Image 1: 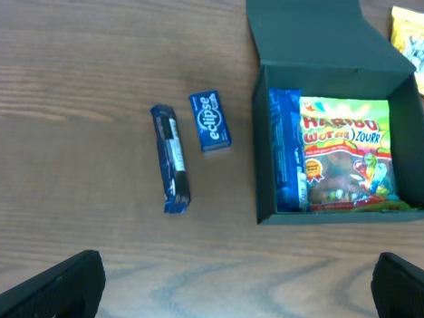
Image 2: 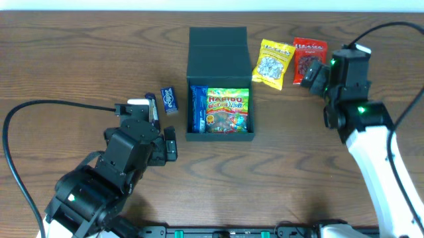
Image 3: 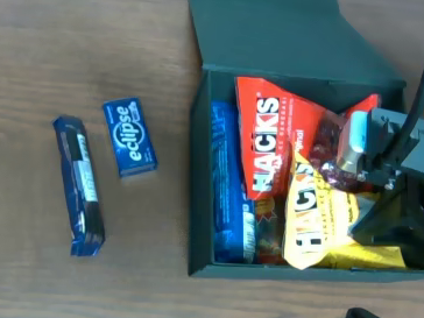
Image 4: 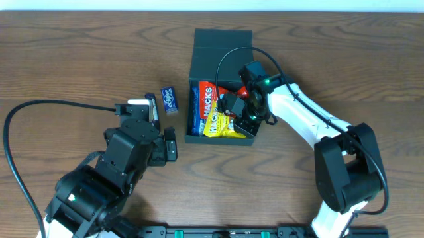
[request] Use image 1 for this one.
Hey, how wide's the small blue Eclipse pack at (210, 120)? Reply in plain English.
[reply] Probably around 1.5 inches.
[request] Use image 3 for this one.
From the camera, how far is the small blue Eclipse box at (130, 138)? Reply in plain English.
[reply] Roughly 14.9 inches from the viewpoint.
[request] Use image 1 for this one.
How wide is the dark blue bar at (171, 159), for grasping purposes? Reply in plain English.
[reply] Around 1.1 inches across.
